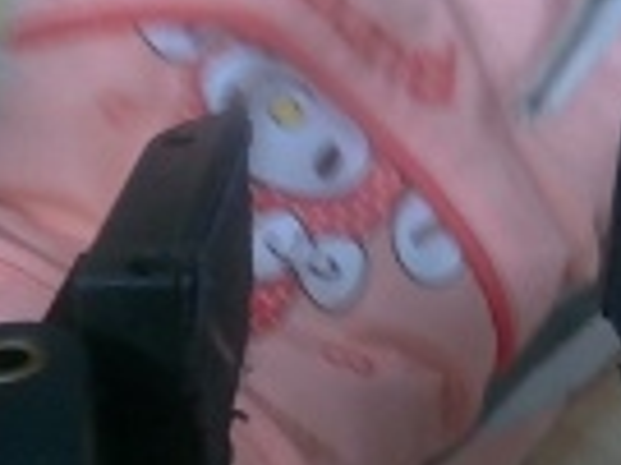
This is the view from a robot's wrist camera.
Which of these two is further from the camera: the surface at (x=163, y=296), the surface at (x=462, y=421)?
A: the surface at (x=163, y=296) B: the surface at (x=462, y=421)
B
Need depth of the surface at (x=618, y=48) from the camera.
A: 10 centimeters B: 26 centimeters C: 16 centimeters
C
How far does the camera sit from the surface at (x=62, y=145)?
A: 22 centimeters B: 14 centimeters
B
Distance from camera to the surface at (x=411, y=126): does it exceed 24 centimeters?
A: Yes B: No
B
